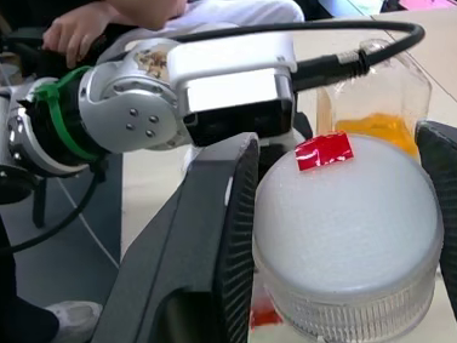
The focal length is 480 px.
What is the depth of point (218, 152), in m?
0.09
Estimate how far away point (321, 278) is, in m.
0.08
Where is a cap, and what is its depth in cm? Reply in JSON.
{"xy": [347, 240], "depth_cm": 8.2}
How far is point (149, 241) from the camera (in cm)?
6.6
